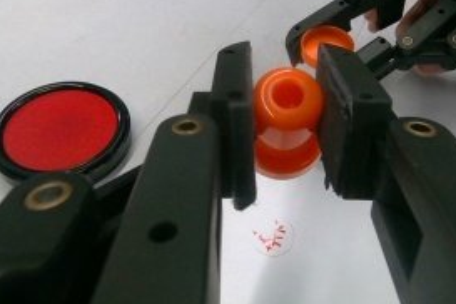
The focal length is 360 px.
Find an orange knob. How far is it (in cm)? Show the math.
Location: (286, 91)
Edge pixels: (288, 67), (288, 177)
Span in pixels = 177 - 67 = 110 px
Physical span ≈ 3.1 cm
Distance = focal length * physical span / span in pixels = 360 * 3.1 / 110 = 10.1 cm
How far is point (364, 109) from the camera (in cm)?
7.8
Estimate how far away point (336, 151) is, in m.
0.086
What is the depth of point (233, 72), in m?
0.088
